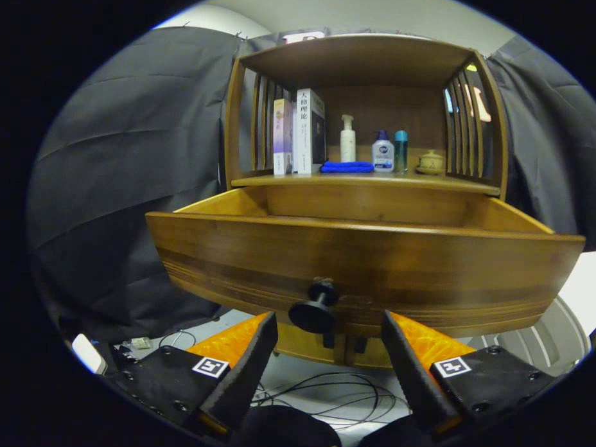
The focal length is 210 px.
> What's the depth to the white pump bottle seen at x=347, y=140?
55.3 cm
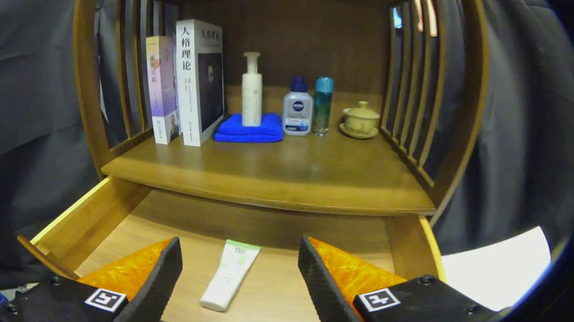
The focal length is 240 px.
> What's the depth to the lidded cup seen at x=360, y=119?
50.3 cm
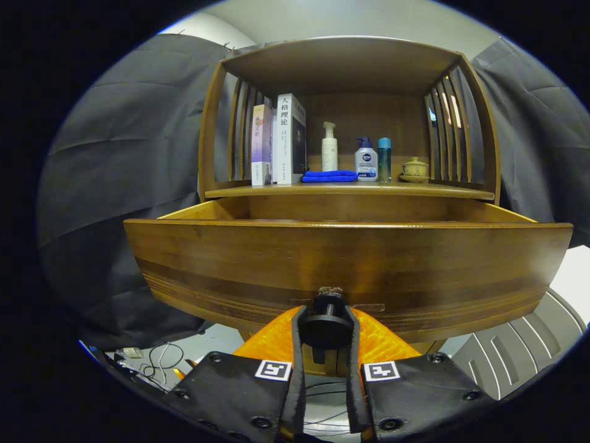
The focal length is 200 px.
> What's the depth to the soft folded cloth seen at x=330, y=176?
47.4 cm
